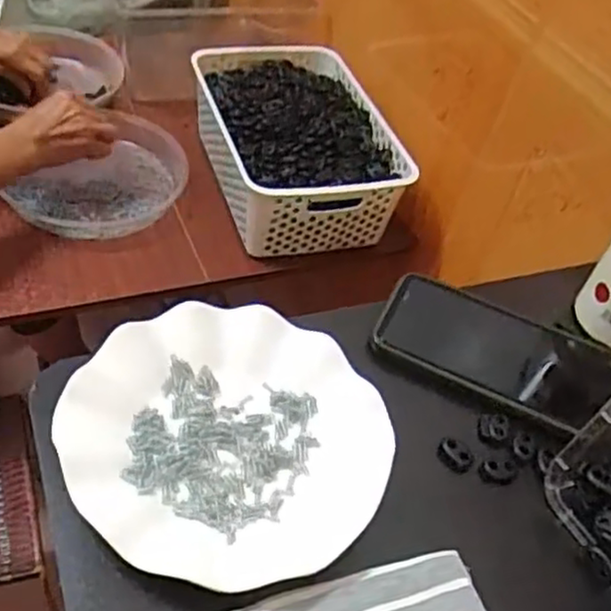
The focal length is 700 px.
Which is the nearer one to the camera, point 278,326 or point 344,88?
point 278,326

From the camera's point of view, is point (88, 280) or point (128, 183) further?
point (128, 183)

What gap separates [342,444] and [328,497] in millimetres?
36

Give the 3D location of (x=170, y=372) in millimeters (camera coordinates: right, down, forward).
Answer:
(-85, 42, 436)

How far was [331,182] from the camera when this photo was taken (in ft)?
2.68

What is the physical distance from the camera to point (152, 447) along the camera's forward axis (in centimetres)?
39.9

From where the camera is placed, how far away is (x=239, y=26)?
122.1 cm

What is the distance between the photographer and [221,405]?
16.96 inches

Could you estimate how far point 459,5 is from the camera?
1156mm

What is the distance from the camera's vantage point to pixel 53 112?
79.5 cm

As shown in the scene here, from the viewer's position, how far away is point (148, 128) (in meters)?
0.95

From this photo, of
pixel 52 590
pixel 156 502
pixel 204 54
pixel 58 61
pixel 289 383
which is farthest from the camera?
pixel 58 61

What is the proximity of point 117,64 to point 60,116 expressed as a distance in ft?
1.13

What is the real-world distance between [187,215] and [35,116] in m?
0.21

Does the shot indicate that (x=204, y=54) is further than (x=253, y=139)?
Yes

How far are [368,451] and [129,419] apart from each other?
0.14 meters

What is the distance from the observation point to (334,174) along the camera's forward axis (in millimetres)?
834

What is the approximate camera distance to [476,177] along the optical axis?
2.785 feet

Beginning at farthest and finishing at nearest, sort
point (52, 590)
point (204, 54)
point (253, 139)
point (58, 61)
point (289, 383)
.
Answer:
point (58, 61), point (204, 54), point (253, 139), point (52, 590), point (289, 383)

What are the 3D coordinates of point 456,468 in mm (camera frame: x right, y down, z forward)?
(94, 102, 446)

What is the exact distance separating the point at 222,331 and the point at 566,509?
234 mm

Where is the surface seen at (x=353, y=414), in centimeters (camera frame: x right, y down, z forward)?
(2.9, 6.7, 43.2)

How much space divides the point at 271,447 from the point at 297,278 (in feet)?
1.50
